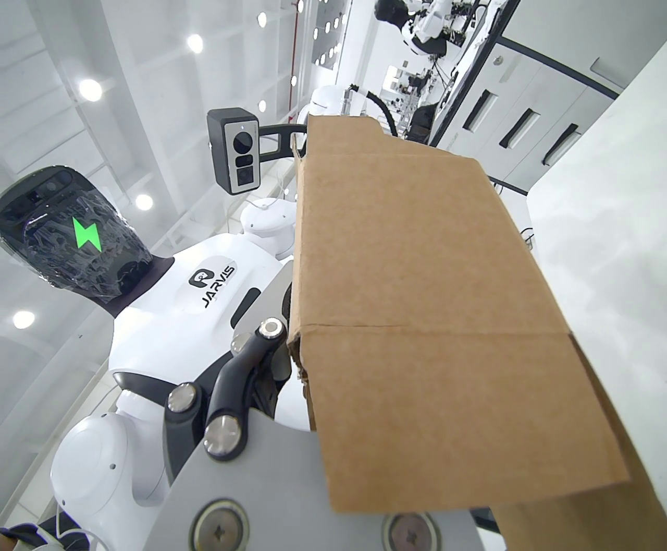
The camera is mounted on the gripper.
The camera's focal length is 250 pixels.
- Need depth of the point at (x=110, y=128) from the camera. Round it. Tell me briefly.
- I'd estimate 10 feet.
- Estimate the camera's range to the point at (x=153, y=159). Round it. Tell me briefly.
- The depth is 13 feet.
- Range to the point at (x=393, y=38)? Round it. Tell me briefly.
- 19 feet from the camera.
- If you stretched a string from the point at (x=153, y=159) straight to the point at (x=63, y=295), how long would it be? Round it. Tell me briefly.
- Looks like 8 feet.
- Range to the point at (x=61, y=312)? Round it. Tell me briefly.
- The depth is 11 feet.
